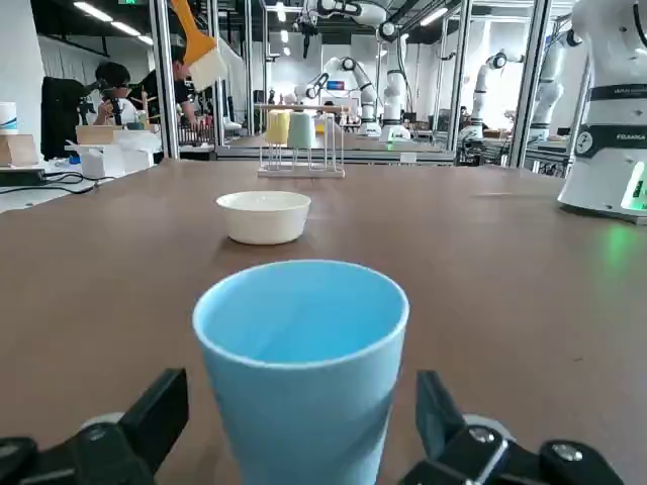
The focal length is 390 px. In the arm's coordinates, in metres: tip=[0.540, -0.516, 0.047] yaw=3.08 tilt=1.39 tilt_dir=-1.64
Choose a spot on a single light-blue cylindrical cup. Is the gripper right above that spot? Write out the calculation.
Single light-blue cylindrical cup: pixel (301, 374)
Spot straight below the gripper: (305, 474)
Gap right in the image ~ 0.002 m
Gap up in the image ~ -0.038 m (measured in the arm's xy plane; from this camera angle, the point appears above the landing spot)
Image right, in the arm's axes = (cos(yaw), sin(yaw)) = (cos(3.08), sin(3.08)) = (-0.998, 0.062)
Image up, in the arm's axes = (-sin(yaw), cos(yaw)) = (-0.062, -0.998)
Move = gap right * image right + gap up * image up = 0.002 * (-0.998, 0.062) + (-0.038) * (-0.062, -0.998) = (0.000, 0.038) m
Target = tip + move = (0.540, -0.516) + (0.000, 0.038) = (0.540, -0.478) m
Length of the move = sqrt(0.000**2 + 0.038**2) = 0.038 m
Lined up (within 0.02 m)? 0.038 >= 0.02, so no
